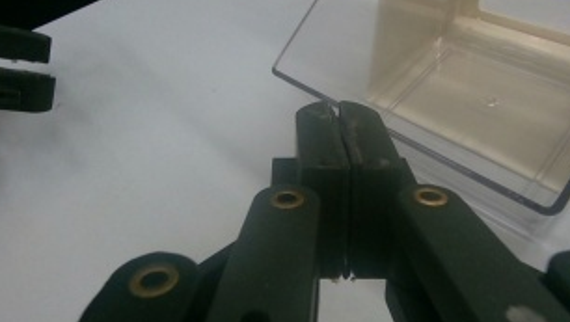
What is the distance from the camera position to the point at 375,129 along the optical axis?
3.90 inches

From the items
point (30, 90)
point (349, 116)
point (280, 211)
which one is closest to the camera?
point (280, 211)

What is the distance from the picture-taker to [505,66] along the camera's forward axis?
0.267 metres

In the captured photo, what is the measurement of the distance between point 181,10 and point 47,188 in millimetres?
217

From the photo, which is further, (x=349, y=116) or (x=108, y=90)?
(x=108, y=90)

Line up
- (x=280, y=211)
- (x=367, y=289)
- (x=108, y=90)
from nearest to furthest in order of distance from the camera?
(x=280, y=211) < (x=367, y=289) < (x=108, y=90)

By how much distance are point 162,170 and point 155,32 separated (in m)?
0.176

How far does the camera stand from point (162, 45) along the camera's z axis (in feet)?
1.180

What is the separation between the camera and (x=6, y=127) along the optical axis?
0.318 m

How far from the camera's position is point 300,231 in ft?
0.221

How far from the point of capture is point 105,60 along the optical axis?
1.174 feet

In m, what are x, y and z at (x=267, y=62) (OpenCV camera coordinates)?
(-0.014, -0.078, 0.319)

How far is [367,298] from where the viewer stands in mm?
187

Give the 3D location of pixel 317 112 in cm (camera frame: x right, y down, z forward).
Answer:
(0.9, -1.4, 11.6)

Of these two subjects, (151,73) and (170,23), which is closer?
(151,73)

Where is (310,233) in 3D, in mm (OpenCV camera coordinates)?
(4, 12, 67)

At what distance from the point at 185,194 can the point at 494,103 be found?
0.199m

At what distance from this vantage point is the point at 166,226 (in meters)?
0.233

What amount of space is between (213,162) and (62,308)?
10.9 cm

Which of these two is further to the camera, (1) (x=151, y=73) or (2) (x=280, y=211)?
(1) (x=151, y=73)

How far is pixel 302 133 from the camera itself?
10.0 centimetres

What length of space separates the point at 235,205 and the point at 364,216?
157 millimetres
